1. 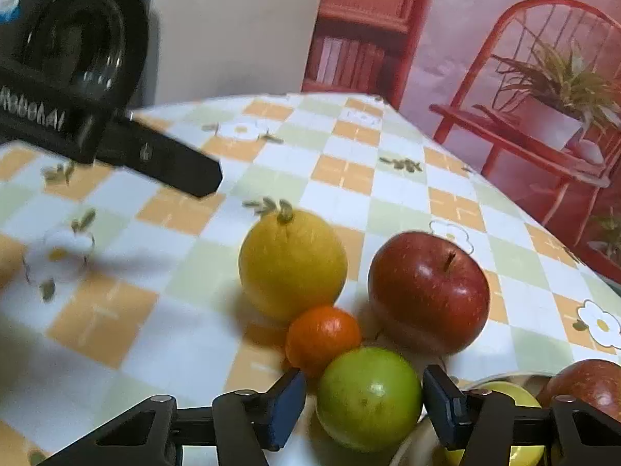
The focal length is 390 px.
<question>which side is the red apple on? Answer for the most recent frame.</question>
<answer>right</answer>
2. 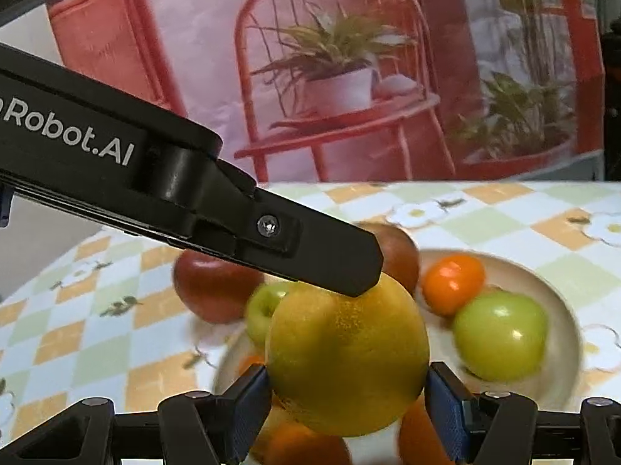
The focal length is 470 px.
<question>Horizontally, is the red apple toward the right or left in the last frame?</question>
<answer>left</answer>
